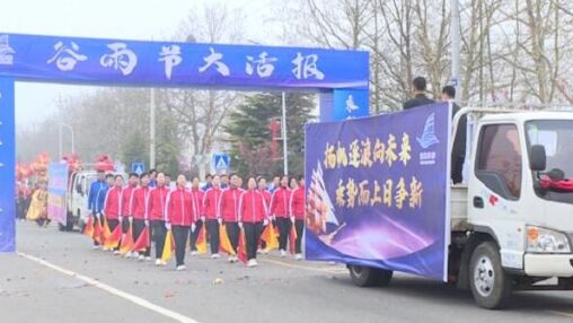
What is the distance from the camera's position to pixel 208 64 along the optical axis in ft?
70.2

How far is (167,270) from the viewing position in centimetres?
1643

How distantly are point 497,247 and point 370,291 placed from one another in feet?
9.35

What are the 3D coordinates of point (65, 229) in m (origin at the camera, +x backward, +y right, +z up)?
(-32.73, -7.83, -2.43)

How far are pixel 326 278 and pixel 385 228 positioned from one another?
258 cm

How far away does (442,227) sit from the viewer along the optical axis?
10895 mm

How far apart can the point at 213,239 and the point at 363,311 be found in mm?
9268

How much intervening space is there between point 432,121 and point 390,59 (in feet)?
72.4

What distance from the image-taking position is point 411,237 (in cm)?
1166

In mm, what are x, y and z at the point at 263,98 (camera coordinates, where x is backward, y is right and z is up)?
(-47204, -1190, 3228)

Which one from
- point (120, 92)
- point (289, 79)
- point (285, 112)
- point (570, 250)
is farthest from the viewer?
point (120, 92)

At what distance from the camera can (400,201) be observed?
11.9m

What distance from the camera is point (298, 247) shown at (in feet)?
65.6

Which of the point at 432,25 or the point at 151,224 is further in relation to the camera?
the point at 432,25

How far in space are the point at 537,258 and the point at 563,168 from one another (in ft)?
3.49

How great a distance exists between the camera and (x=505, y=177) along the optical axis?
1027cm

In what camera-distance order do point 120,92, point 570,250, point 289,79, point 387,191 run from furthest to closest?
1. point 120,92
2. point 289,79
3. point 387,191
4. point 570,250

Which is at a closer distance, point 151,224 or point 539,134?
point 539,134

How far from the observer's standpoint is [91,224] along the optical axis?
23.0 m

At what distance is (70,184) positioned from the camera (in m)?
32.2

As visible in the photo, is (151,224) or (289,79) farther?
(289,79)

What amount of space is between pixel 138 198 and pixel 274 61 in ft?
16.7

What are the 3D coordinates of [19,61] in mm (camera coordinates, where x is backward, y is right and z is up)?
(-19988, -5771, 2161)
